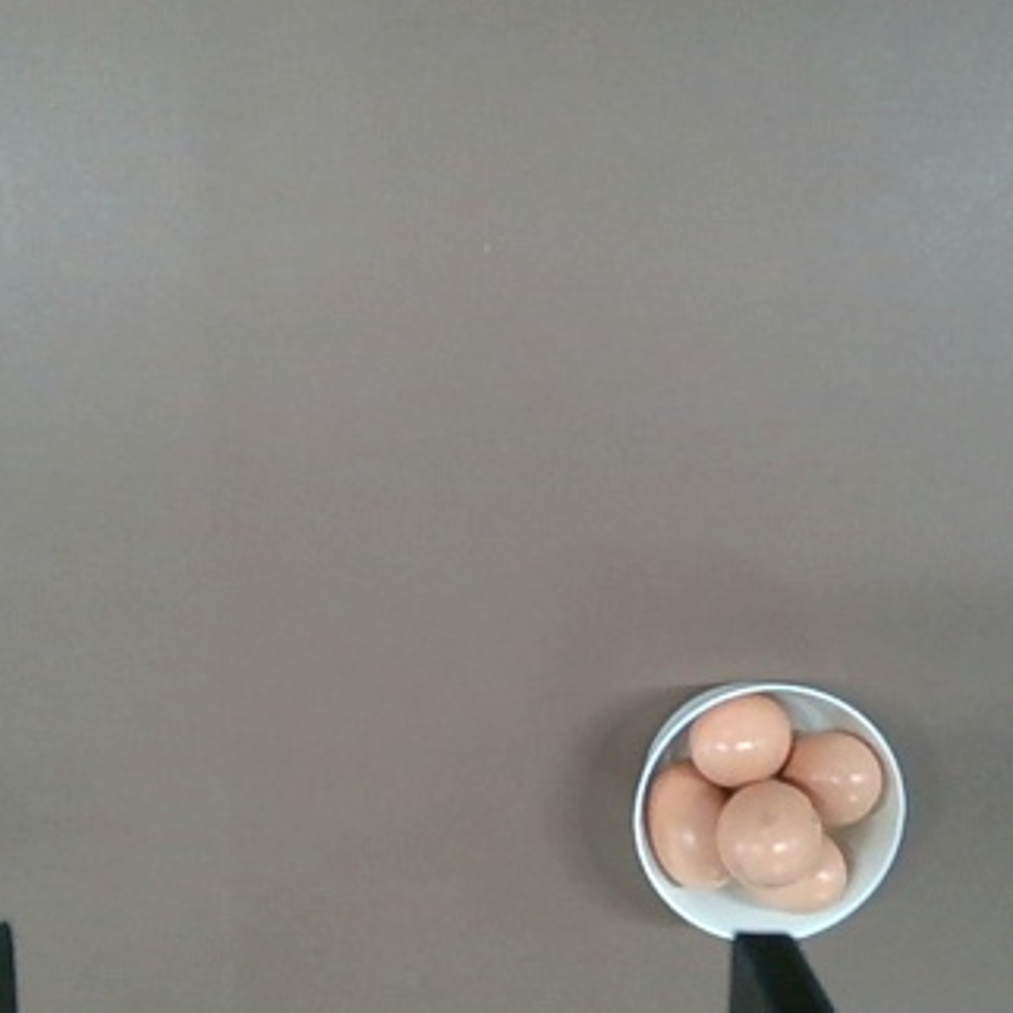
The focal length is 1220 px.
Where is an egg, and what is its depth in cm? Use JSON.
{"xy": [740, 744], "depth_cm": 51.4}
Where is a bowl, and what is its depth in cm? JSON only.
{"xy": [879, 847], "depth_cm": 52.9}
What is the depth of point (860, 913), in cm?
58.1
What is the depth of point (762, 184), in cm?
53.0
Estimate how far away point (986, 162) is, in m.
0.530
